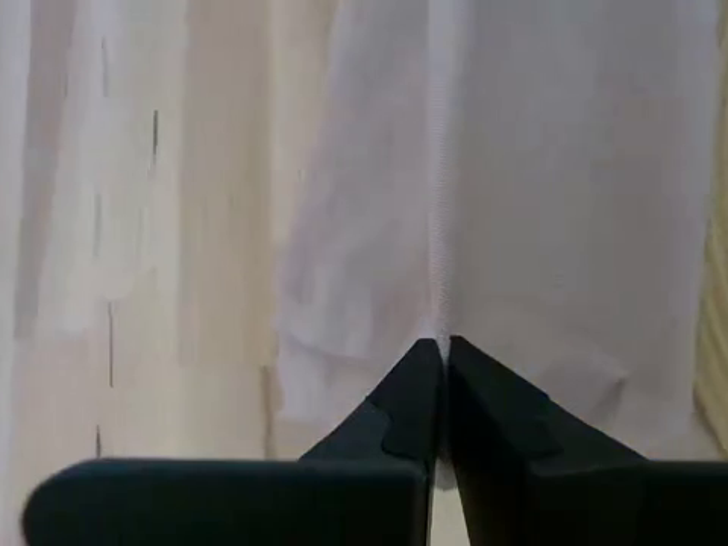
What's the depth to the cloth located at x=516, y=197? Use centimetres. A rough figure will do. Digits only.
16
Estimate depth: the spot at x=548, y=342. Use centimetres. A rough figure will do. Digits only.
15
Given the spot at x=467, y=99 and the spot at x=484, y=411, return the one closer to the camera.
spot at x=484, y=411
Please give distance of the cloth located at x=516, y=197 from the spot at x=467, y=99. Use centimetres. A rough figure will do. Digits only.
4
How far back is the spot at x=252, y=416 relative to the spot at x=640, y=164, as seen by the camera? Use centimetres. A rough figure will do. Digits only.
4
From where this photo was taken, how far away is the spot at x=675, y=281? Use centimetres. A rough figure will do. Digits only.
14
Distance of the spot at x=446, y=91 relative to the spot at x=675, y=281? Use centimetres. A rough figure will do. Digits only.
10
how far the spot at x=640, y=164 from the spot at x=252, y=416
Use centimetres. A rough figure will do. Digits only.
16
